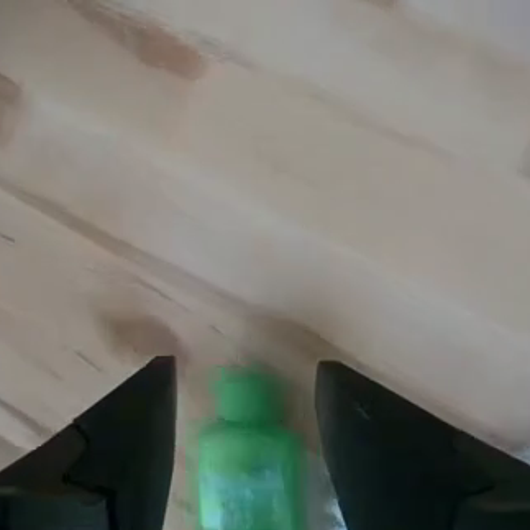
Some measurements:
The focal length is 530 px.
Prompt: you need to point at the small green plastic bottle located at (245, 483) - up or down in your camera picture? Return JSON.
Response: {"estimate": "down"}

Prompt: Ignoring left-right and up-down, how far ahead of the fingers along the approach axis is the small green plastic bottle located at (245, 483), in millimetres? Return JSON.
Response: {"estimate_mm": 48}

